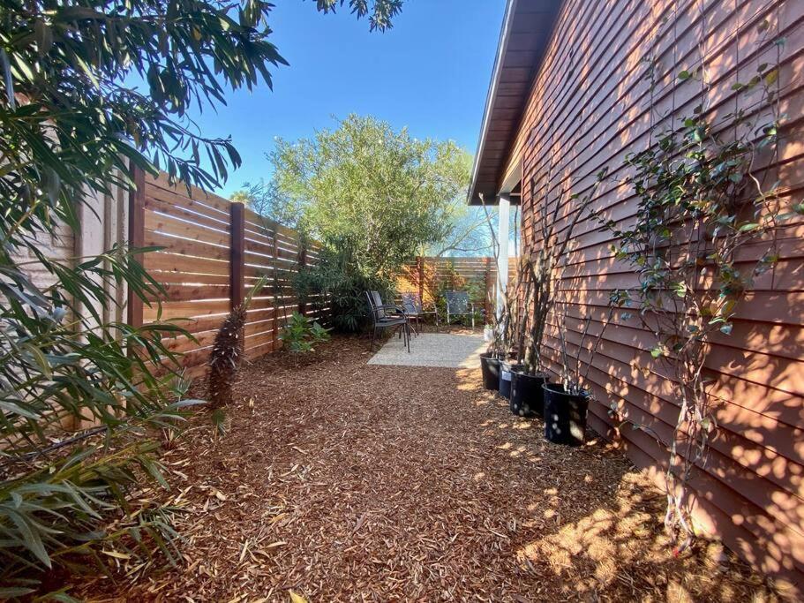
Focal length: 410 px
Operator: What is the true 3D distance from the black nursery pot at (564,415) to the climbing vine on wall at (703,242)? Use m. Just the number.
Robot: 1.37
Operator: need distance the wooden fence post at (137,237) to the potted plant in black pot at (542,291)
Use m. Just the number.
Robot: 3.16
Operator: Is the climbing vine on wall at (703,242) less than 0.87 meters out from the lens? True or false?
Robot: False
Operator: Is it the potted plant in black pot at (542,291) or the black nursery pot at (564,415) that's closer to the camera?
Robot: black nursery pot
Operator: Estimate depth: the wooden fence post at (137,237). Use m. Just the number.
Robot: 2.88
